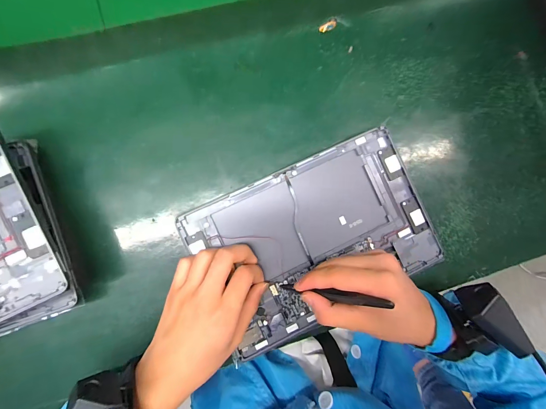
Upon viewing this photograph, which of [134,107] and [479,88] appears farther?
[479,88]

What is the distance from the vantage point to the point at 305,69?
0.324 metres

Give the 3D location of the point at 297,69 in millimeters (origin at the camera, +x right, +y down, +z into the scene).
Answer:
(29, -157, 323)

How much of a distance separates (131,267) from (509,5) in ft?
1.772

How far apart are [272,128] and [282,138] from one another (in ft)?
0.053

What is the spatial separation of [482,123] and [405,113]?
107 mm

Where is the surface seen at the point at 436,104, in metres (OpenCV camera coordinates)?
(0.200, -0.122, 0.338)

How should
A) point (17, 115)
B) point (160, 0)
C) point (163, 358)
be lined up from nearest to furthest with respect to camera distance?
point (163, 358), point (17, 115), point (160, 0)

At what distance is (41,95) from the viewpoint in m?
0.291

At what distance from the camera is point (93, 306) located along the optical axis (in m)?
0.295

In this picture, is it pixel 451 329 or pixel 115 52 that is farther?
pixel 115 52

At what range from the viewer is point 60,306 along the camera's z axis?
0.864 ft

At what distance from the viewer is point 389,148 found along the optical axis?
31.6 centimetres

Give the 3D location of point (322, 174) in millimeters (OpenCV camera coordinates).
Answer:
(55, -33, 308)

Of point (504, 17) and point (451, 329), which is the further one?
point (504, 17)

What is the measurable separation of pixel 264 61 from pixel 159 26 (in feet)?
0.394

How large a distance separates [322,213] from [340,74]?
167 millimetres

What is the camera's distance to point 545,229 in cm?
34.7

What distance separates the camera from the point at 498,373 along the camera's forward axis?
0.846 ft

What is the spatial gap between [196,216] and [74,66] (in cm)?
21.0

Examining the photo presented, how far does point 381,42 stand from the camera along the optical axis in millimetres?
328

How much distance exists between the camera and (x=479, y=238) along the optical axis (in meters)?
0.341

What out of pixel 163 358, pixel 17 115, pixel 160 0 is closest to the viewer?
pixel 163 358
